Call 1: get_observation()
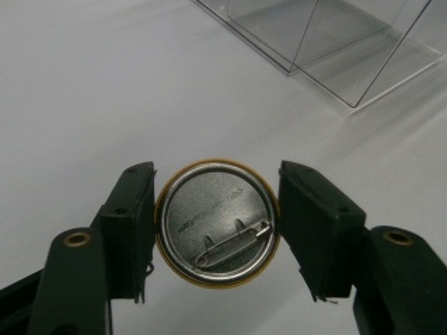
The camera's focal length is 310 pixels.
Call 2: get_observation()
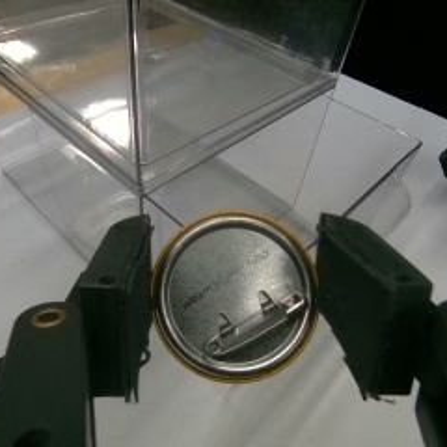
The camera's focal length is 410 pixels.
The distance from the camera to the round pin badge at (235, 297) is 10.0 centimeters.
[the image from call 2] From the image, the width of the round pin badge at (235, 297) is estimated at 3.9 centimeters.
